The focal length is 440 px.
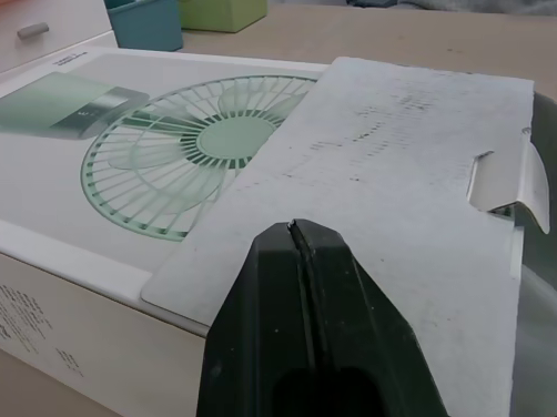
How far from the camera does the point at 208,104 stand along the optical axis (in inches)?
7.31

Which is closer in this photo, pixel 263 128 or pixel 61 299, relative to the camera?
pixel 61 299

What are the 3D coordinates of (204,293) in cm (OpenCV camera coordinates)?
(-1.7, 2.0, 10.3)

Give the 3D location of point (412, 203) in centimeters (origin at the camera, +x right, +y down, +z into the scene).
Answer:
(3.8, -0.1, 12.4)

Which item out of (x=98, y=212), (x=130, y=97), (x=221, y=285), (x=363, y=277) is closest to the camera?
(x=363, y=277)

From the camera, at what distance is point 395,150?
0.145 m

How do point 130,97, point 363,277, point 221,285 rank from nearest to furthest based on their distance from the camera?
point 363,277 < point 221,285 < point 130,97

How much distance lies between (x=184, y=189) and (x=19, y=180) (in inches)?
2.48

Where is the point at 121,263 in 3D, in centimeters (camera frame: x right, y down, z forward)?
(-4.1, 1.4, 11.4)

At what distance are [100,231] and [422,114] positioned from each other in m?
0.119

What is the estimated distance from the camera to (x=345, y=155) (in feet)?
0.475

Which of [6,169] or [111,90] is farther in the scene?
[111,90]

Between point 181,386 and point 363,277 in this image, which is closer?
point 363,277

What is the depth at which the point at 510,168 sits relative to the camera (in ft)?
0.425

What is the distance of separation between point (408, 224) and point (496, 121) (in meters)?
0.067

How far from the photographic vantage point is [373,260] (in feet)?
0.353

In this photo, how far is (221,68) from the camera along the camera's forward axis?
21.7cm

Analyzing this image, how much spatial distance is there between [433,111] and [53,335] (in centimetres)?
15.6

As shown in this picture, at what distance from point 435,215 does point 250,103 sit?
3.78 inches

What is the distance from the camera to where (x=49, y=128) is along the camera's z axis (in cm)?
18.1

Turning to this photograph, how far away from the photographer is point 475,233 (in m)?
0.113

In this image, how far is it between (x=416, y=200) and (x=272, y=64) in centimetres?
12.1

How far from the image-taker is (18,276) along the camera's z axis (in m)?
0.127
